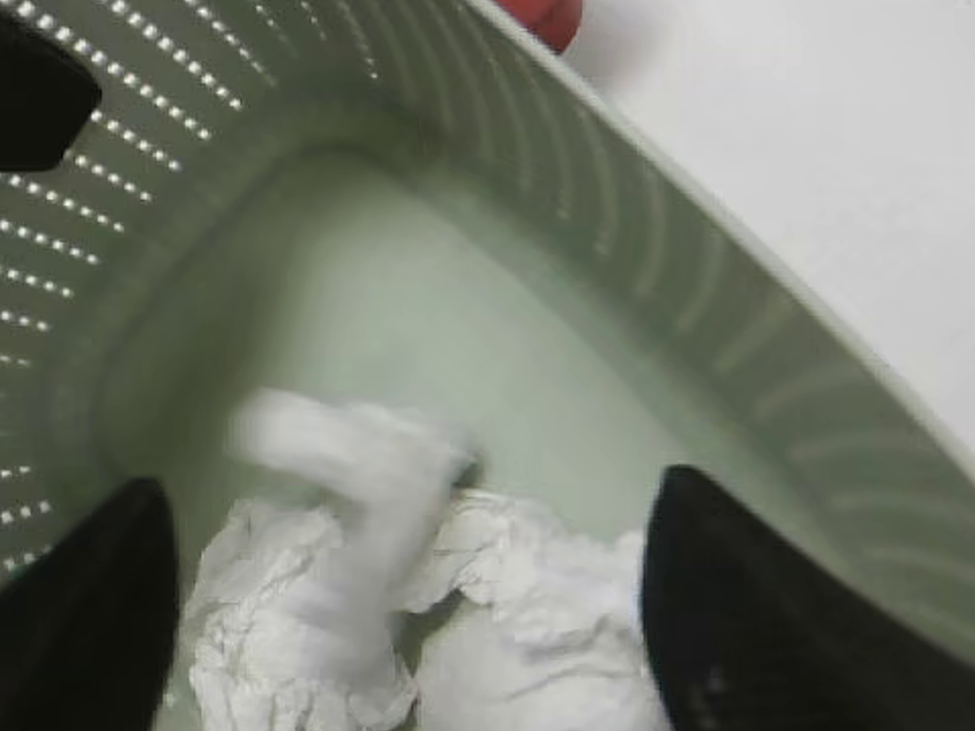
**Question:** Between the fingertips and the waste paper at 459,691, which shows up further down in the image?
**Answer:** the waste paper at 459,691

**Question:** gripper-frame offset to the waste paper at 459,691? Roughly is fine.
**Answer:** right 1 centimeter; down 10 centimeters; forward 8 centimeters

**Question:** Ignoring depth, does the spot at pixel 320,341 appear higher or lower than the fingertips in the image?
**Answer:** higher

